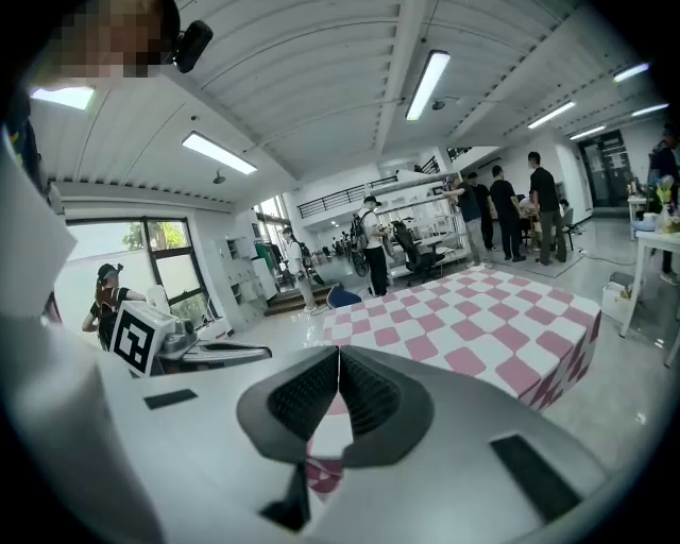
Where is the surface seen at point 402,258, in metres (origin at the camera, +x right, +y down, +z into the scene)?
(1.323, -0.213, 3.293)

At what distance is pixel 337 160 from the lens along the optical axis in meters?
3.181

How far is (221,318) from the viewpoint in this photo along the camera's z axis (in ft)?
8.629

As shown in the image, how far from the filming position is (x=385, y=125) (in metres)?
2.081

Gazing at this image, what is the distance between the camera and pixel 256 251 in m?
3.714

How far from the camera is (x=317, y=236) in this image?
4776 mm

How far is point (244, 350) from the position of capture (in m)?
0.169

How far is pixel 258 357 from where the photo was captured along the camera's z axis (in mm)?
169

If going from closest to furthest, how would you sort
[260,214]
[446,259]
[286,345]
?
[286,345] → [446,259] → [260,214]

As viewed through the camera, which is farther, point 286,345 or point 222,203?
point 222,203

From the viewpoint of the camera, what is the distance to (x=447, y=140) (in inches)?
105.28

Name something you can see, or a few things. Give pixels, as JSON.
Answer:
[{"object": "table", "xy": [488, 313]}]

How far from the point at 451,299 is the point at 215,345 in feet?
2.161

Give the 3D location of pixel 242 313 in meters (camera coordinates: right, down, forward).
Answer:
(-1.908, 0.889, 2.790)

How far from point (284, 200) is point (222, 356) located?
5141 millimetres

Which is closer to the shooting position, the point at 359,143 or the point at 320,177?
the point at 359,143

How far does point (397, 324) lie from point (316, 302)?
109.18 inches

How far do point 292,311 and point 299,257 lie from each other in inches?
46.60
